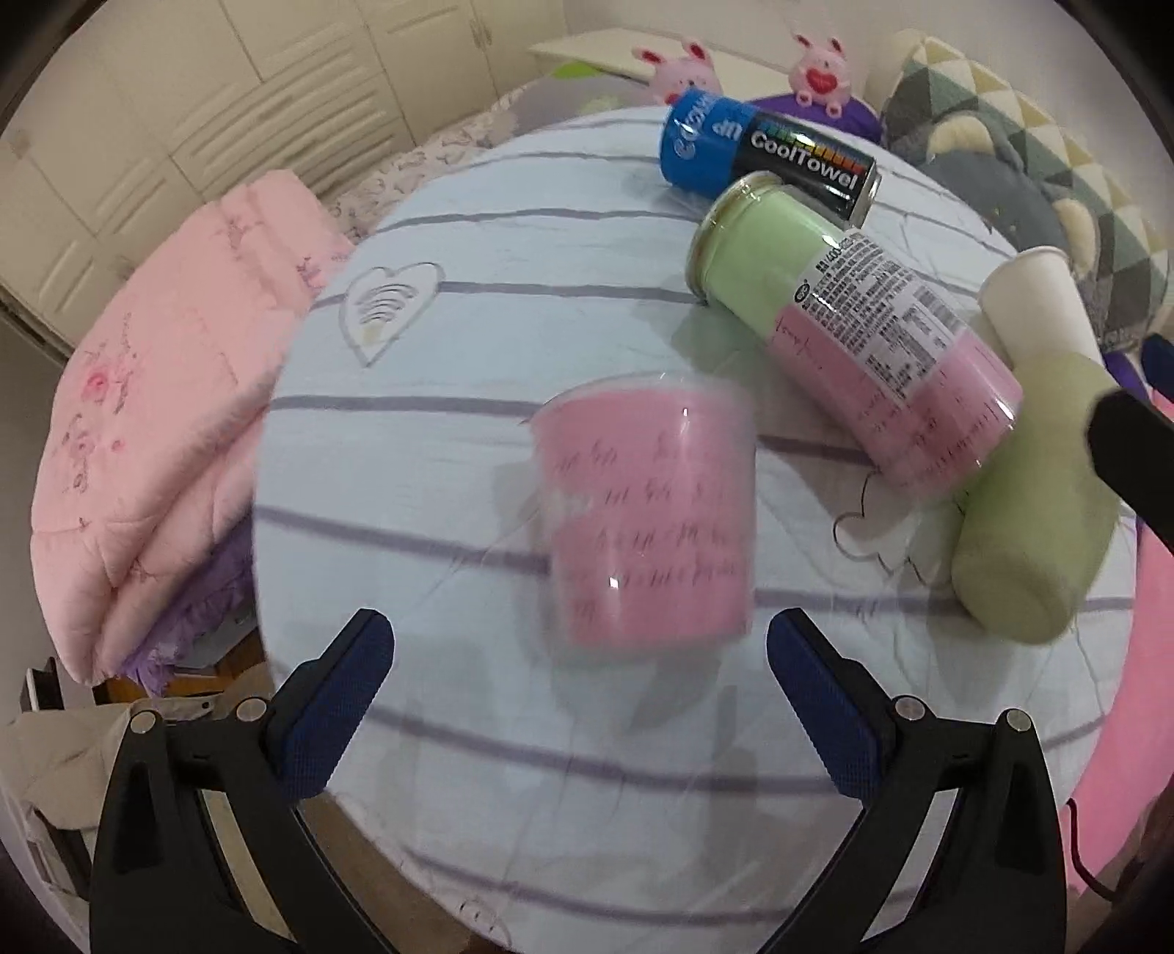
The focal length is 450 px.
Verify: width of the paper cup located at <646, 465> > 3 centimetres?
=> Yep
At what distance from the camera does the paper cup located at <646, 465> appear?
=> 11 centimetres
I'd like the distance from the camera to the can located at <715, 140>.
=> 17 centimetres
